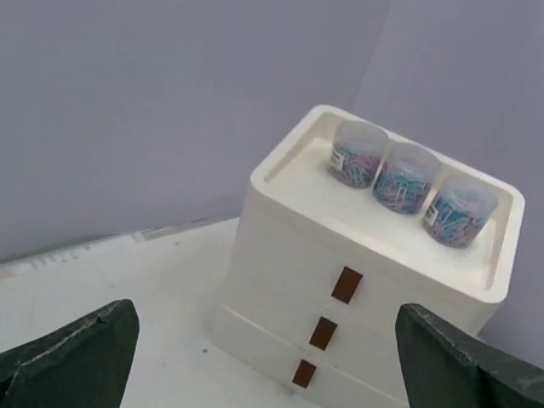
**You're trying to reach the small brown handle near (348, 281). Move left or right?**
Right.

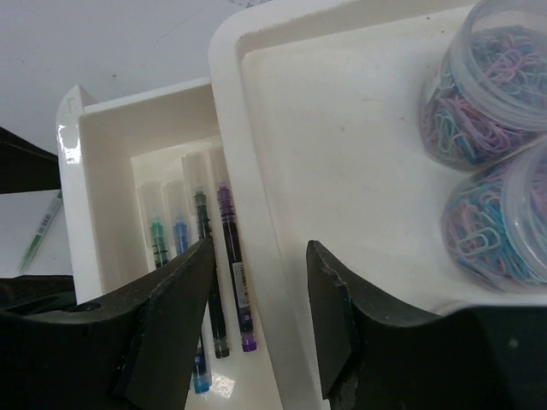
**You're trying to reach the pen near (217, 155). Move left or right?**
Left.

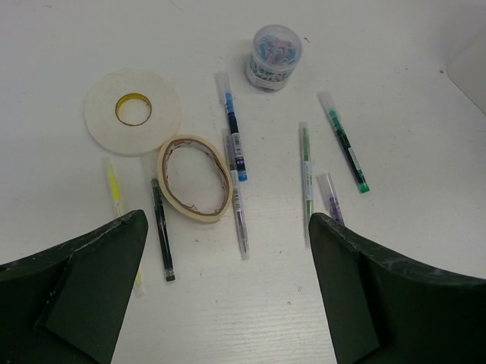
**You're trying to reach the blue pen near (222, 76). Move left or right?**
Left.

